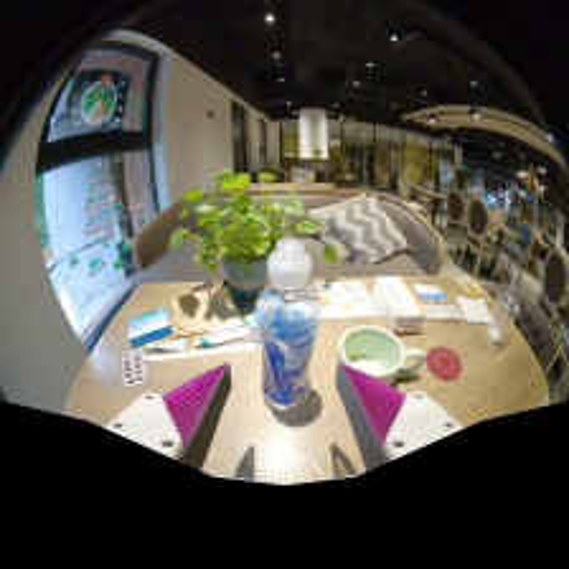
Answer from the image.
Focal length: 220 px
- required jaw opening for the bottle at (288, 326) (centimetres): 5.9
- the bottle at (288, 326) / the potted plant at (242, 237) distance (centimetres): 27.0
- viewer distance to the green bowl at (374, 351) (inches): 13.6
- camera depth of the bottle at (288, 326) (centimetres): 20.7
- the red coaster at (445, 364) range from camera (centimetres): 32.9
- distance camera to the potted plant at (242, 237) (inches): 16.8
